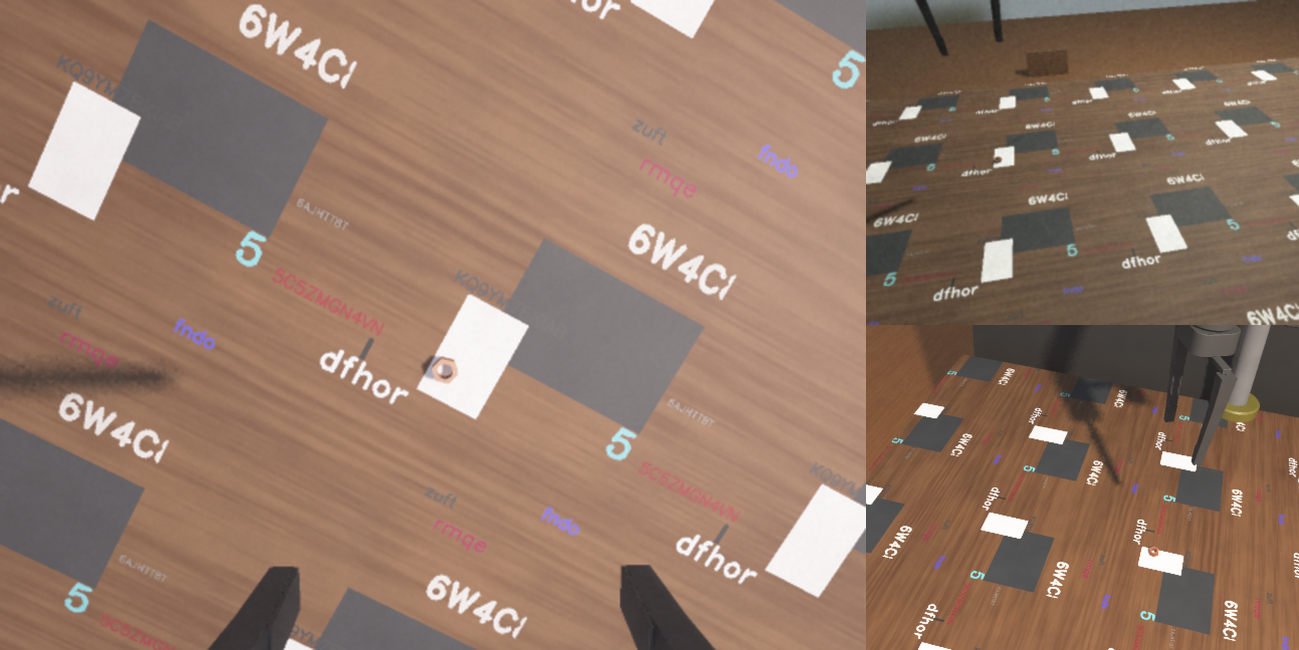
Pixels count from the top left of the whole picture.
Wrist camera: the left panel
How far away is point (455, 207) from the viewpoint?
341mm

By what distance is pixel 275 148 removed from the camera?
338 mm

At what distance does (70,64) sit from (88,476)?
22.0 cm

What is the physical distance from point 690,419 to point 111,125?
1.134 feet

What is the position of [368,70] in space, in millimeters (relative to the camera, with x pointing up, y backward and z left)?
(130, -330, 33)

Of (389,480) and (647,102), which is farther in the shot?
(389,480)

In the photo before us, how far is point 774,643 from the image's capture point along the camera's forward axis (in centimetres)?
38.2

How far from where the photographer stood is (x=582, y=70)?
0.326m

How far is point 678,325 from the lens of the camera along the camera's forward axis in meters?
0.349

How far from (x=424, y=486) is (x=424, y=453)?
0.064 ft

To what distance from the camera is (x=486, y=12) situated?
32.3 cm

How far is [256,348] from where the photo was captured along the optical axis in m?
0.358

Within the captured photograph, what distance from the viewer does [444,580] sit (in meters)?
0.381

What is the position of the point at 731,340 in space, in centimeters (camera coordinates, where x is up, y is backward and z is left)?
(-0.9, -35.0, -16.3)

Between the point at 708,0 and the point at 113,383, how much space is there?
14.65 inches
